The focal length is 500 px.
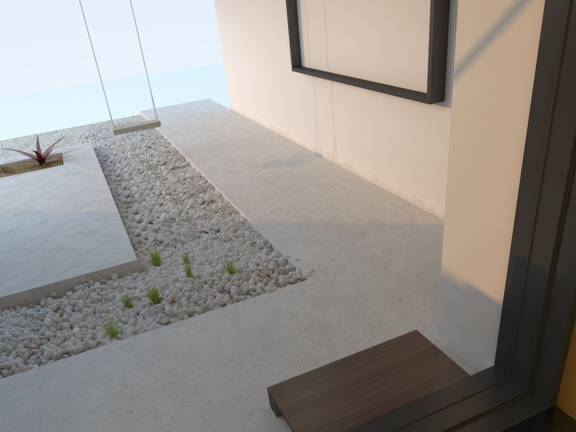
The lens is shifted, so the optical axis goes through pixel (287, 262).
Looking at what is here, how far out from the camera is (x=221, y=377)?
7.07 feet

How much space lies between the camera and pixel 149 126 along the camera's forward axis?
4.89 metres

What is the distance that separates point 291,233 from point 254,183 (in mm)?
1062

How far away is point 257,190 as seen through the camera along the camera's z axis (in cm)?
407

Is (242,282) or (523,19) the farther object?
(242,282)

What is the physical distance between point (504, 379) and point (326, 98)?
3.13 metres

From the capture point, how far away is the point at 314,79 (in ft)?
14.4

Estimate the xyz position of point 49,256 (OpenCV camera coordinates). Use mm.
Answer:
(-1556, -44, 3237)

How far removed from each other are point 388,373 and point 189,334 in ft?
3.33

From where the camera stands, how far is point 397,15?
308cm

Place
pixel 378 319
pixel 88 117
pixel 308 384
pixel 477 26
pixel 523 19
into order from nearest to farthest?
pixel 523 19, pixel 477 26, pixel 308 384, pixel 378 319, pixel 88 117

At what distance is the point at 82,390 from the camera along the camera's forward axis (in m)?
2.17

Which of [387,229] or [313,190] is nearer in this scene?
[387,229]

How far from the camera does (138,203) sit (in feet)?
13.8

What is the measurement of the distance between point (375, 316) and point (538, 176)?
115 centimetres

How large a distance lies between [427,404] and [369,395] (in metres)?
0.21

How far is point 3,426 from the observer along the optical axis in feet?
6.65

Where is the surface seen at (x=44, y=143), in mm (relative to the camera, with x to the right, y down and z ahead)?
(-3162, -1557, 6455)

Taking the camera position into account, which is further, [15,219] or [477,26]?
[15,219]

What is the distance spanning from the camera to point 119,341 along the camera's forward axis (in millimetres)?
2451

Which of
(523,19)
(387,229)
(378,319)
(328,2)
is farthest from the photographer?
(328,2)

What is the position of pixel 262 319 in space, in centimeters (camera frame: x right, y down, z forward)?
(-13, 29, 250)

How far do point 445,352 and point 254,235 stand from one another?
166 cm
